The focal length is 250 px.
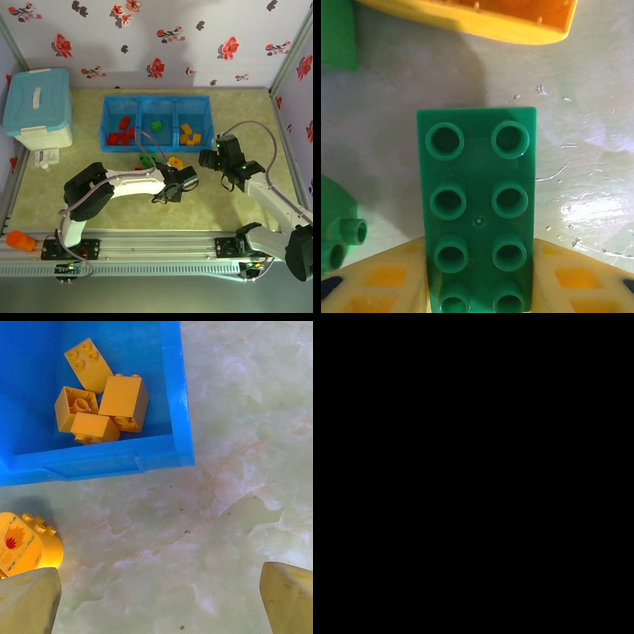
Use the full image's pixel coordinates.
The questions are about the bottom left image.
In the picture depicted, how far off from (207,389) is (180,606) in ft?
0.633

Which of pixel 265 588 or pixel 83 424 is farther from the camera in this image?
pixel 83 424

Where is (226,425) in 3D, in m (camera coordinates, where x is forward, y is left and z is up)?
(0.230, -0.063, 0.047)

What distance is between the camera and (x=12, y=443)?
0.648 feet

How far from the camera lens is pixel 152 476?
0.230 m

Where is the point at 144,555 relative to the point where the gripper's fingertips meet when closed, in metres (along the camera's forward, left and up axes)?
(0.119, 0.011, -0.029)

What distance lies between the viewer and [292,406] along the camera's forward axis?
22.4 cm

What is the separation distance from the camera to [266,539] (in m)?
0.198

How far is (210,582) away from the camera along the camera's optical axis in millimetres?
197

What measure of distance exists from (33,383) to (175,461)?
155 mm

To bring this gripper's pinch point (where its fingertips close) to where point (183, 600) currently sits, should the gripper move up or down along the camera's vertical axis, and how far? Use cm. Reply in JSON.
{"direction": "down", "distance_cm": 5.9}

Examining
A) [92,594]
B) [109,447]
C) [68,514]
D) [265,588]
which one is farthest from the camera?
[68,514]

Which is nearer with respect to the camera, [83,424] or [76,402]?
[83,424]

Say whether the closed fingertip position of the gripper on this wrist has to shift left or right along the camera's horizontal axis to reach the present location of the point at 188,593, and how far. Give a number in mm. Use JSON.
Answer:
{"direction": "right", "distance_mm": 23}

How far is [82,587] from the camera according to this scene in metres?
0.214

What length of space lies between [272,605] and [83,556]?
17.2 centimetres

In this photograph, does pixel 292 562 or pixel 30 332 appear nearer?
pixel 292 562

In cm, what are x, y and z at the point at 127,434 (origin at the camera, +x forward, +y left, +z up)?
(24.2, 2.8, 4.1)

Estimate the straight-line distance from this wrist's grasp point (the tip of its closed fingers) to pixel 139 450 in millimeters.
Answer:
102

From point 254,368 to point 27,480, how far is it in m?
0.230

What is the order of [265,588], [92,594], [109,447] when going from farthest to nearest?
[92,594] > [109,447] > [265,588]

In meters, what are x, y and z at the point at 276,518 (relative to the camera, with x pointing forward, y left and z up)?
(0.201, -0.095, -0.032)

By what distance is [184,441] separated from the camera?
0.543ft

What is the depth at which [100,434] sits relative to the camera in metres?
0.211

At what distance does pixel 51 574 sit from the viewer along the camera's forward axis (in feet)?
0.288

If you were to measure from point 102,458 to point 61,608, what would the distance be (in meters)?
0.134

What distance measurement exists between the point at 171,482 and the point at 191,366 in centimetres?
12.2
